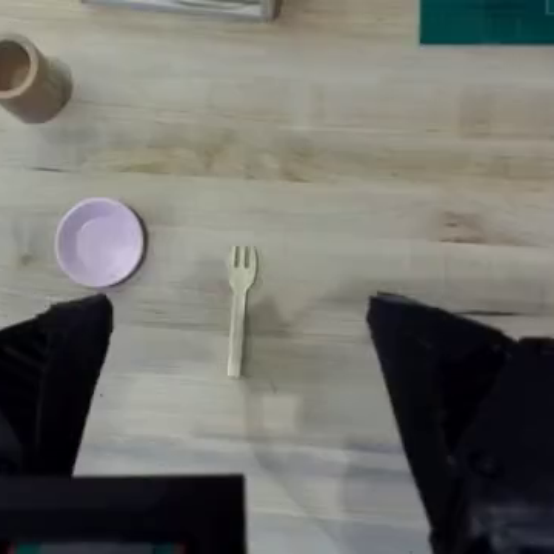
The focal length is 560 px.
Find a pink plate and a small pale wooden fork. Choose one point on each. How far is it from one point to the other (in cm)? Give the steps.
Pink plate: pixel (100, 231), depth ≈ 50.0 cm
Small pale wooden fork: pixel (240, 262), depth ≈ 49.1 cm
Difference in the image plane ≈ 12.7 cm
Depth difference = 50.0 − 49.1 = 0.9 cm
Straight-line distance = √(difference in the image plane² + depth difference²) = √(12.7² + 0.9²) = 12.7 cm
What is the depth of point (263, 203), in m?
0.495
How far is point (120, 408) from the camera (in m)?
0.489
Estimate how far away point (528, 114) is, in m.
0.482
